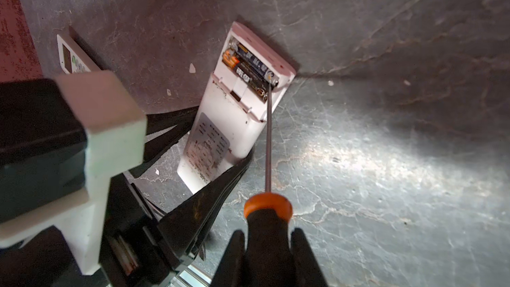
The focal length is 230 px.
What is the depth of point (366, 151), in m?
0.134
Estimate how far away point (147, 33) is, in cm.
23.3
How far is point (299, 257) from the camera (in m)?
0.077
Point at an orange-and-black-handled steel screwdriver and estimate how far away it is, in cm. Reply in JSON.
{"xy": [269, 269], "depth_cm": 7.2}
